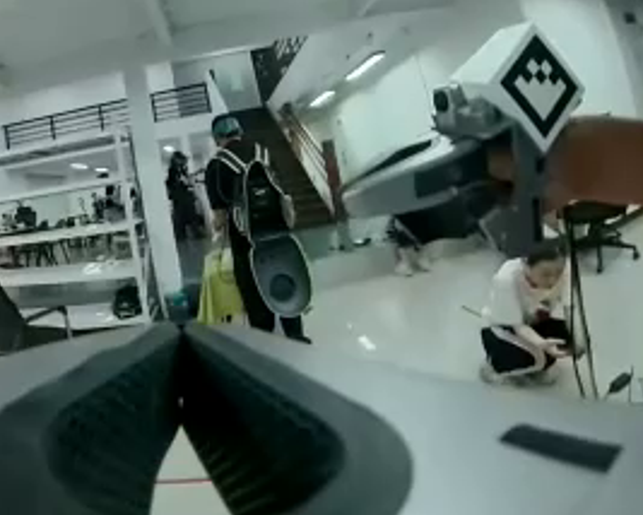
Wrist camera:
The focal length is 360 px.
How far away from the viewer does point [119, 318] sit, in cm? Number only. 266
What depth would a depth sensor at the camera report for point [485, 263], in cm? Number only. 345
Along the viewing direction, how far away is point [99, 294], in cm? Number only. 295
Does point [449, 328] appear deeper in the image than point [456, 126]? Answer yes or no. Yes
